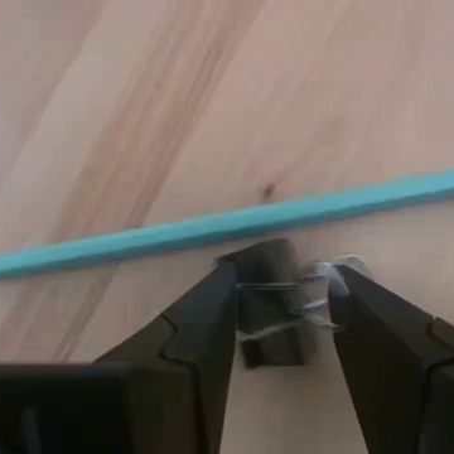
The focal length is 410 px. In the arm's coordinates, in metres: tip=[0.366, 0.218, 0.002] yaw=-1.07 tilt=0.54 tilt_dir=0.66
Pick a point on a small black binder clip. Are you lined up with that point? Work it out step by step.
Small black binder clip: at (269, 320)
Going straight down, the gripper lands at: (283, 296)
Error right in the picture ≈ -0.004 m
Error up in the picture ≈ -0.007 m
Picture right, in the arm's axes = (cos(yaw), sin(yaw)) = (cos(-1.07), sin(-1.07)) = (0.480, -0.877)
Picture up, in the arm's axes = (-sin(yaw), cos(yaw)) = (0.877, 0.480)
Move = error right · picture right + error up · picture up = -0.004 · (0.480, -0.877) + (-0.007) · (0.877, 0.480) = (-0.008, 0.000) m
Target = tip + move = (0.366, 0.218) + (-0.008, 0.000) = (0.358, 0.218) m
Length of the move = √((-0.008)² + 0.000²) = 0.008 m
Lined up (within 0.02 m)? 0.008 < 0.02, so yes
